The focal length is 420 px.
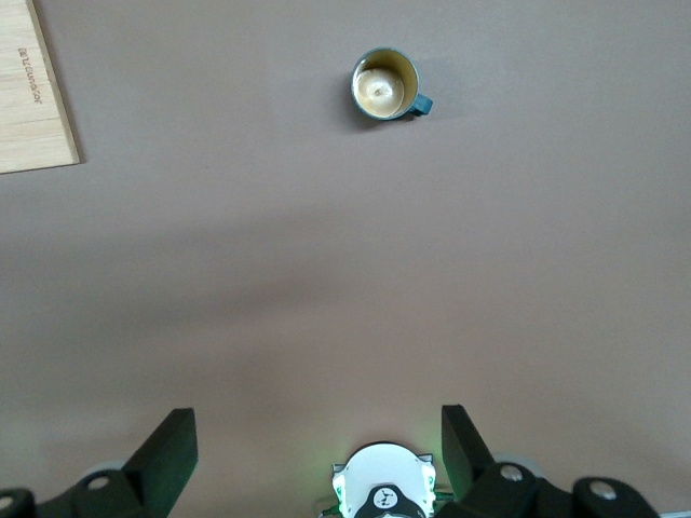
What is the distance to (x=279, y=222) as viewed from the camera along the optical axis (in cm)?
63.6

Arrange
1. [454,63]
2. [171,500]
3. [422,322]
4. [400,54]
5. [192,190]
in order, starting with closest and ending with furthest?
1. [171,500]
2. [400,54]
3. [454,63]
4. [192,190]
5. [422,322]

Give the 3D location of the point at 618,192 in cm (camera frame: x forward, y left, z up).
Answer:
(62.4, -40.7, 10.3)

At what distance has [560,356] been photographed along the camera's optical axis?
2.300 ft

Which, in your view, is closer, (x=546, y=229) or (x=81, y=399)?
(x=546, y=229)

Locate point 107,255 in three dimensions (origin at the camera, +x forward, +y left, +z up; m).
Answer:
(0.649, 0.377, 0.009)

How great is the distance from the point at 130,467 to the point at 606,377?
0.794 metres

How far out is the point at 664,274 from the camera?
2.167ft

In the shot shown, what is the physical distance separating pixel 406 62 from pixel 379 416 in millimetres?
563

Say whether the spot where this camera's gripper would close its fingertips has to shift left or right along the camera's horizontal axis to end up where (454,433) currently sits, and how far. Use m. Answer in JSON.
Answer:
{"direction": "right", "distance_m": 0.044}

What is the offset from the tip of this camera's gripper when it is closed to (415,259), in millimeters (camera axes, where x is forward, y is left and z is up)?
(489, -115, 62)

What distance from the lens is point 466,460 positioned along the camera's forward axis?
0.116 meters

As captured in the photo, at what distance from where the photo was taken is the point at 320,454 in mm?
754

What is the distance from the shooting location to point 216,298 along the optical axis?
0.670 meters

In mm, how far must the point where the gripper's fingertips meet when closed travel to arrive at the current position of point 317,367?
556

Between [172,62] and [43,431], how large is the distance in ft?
2.208

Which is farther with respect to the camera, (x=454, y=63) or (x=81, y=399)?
(x=81, y=399)

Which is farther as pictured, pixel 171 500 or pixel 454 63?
pixel 454 63

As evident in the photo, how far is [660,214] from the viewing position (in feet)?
2.078

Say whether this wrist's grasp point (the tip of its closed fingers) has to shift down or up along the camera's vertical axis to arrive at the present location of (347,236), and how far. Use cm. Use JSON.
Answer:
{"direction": "up", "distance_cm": 9.6}

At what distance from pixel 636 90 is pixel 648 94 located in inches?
0.73

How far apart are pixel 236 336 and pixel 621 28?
71.9 centimetres

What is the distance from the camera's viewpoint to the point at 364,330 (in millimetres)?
686

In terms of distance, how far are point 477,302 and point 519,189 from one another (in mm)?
188

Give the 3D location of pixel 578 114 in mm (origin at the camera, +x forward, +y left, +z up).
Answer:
(594, -330, 209)

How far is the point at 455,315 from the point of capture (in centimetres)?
67.9

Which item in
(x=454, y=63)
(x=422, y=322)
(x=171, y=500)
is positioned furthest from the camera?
(x=422, y=322)
